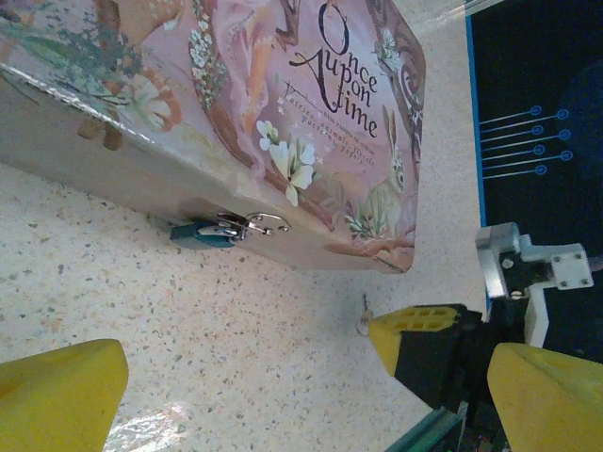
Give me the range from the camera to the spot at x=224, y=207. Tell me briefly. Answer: The spot at x=224, y=207 appears at a camera distance of 14.5 centimetres.
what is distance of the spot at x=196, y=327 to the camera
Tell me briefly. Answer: Seen from the camera, the spot at x=196, y=327 lies at a depth of 21.2 centimetres.
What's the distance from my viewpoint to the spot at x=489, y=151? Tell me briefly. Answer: Relative to the camera, the spot at x=489, y=151 sits at a depth of 70.7 centimetres.
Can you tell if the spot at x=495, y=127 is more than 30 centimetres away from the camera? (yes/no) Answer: yes
